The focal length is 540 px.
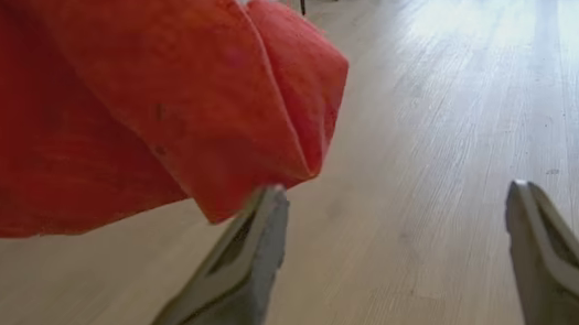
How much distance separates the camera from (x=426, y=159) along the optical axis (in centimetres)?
130.7

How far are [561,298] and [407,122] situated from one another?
4.878ft

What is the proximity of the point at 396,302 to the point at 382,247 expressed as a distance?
0.150 meters

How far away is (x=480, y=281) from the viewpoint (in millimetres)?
892

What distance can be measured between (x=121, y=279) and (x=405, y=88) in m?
1.078

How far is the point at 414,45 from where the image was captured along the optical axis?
88.61 inches

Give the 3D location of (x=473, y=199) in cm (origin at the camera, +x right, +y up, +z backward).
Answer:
(38.1, -8.3, -111.7)

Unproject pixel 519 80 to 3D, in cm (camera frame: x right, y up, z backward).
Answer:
(76.5, 26.4, -174.0)

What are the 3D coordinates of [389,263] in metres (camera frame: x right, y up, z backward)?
(0.176, -0.179, -0.967)

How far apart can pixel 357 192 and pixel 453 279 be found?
347 mm

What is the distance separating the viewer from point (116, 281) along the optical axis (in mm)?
1049

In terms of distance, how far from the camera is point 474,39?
2.276 m

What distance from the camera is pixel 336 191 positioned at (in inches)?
48.26

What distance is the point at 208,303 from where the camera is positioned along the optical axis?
84 mm

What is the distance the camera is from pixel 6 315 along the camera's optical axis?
1010mm

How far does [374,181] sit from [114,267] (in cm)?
54.0

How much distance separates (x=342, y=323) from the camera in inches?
33.71

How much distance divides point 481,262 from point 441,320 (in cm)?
15.9
